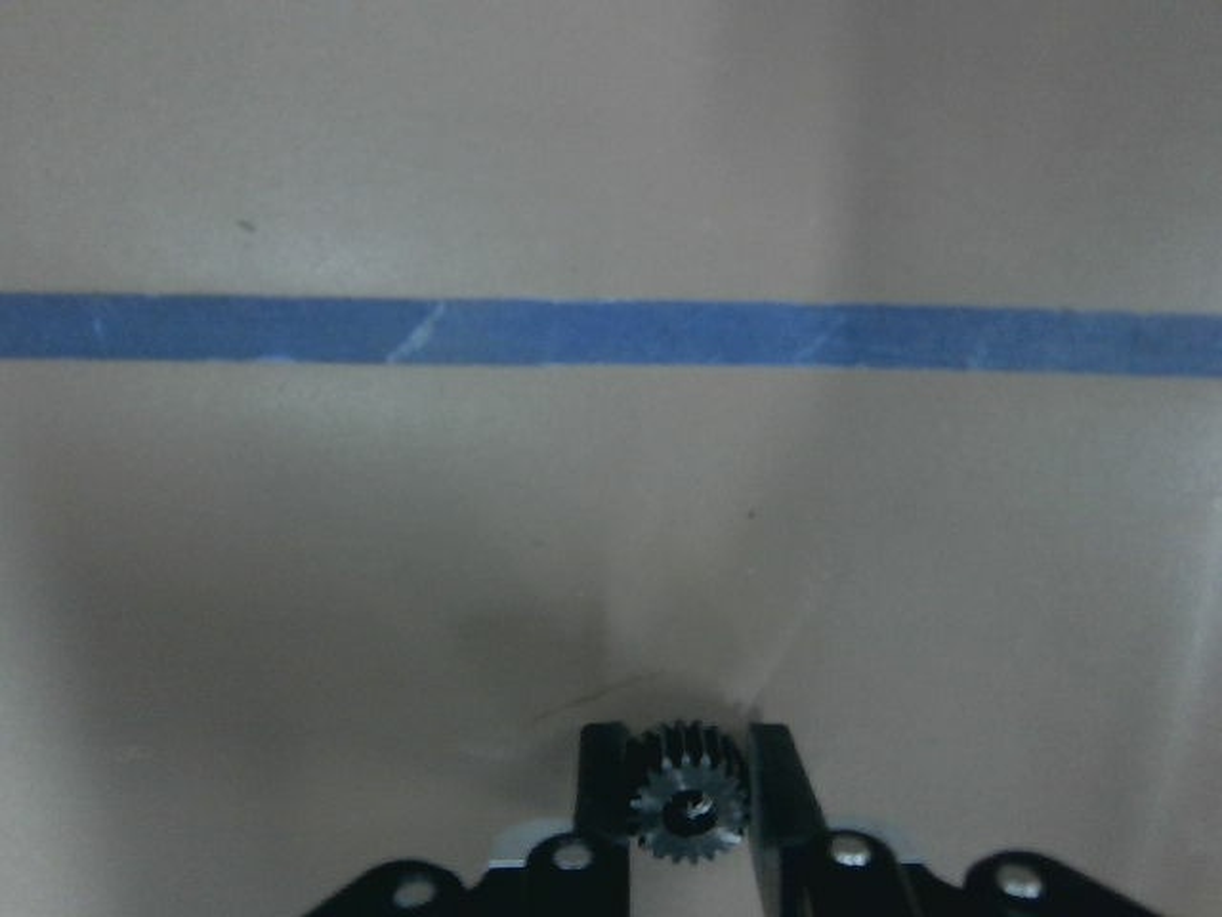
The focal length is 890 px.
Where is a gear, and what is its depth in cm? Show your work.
Position in the image: (690, 772)
Endpoints: (634, 794), (745, 790)
Size in the image = √((745 − 634)² + (794 − 790)²) = 111 px
True size ≈ 1.7 cm
Distance from the camera = focal length × true size ÷ size in the image = 890 × 1.7 ÷ 111 = 13.6 cm
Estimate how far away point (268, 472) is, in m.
0.141
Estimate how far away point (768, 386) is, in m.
0.140
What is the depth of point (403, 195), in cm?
13.0
